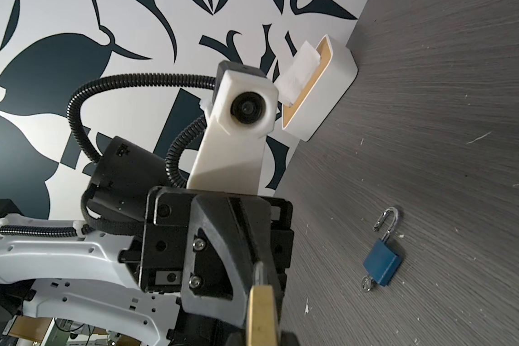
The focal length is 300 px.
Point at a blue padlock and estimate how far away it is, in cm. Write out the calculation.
Pixel: (383, 260)
Edge pixels: (375, 284), (397, 208)
Size in pixels = √((397 - 375)² + (284 - 208)²) = 79 px
Physical size ≈ 8.2 cm
Distance from the camera = focal length × physical size / size in pixels = 300 × 8.2 / 79 = 31.1 cm
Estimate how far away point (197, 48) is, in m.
0.68
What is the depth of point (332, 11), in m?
0.72
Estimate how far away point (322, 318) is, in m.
0.40
